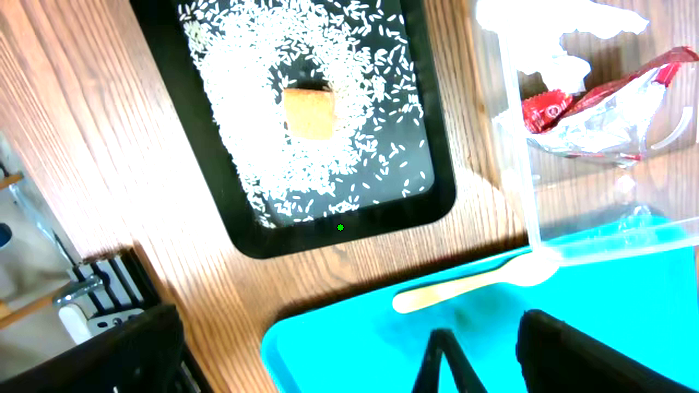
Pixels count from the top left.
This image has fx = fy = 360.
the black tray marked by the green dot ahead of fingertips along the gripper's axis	198 mm
